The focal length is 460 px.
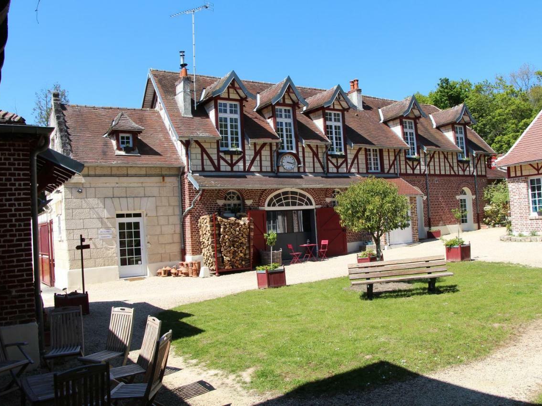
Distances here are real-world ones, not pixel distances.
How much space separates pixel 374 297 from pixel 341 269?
16.1 ft

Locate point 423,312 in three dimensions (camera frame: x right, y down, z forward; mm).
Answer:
(2491, 1795, 7391)

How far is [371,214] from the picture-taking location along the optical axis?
1127 cm

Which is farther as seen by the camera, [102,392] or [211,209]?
[211,209]

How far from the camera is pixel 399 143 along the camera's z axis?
2150 cm

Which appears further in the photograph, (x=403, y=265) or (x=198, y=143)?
(x=198, y=143)

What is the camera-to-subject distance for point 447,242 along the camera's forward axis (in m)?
13.2

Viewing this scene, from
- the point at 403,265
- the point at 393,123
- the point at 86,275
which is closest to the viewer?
the point at 403,265

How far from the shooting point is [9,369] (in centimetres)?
515

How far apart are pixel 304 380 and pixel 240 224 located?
10590mm

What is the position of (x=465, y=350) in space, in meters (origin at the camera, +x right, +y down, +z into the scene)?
(2.42, 1.84, 5.60)

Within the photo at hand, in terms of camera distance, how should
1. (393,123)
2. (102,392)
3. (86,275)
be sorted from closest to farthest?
1. (102,392)
2. (86,275)
3. (393,123)

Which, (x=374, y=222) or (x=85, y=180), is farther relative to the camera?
(x=85, y=180)

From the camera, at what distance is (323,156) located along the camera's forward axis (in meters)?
19.3

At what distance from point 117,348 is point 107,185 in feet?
34.1

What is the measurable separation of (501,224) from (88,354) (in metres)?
22.6

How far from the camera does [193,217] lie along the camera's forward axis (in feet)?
52.5

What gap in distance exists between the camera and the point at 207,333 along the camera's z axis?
24.4 feet

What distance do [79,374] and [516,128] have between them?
36900mm

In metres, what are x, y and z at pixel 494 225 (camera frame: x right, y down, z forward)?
(11.94, 1.22, 24.01)

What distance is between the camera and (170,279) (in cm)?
1513

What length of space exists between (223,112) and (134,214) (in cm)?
506

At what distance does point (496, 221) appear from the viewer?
23885 mm
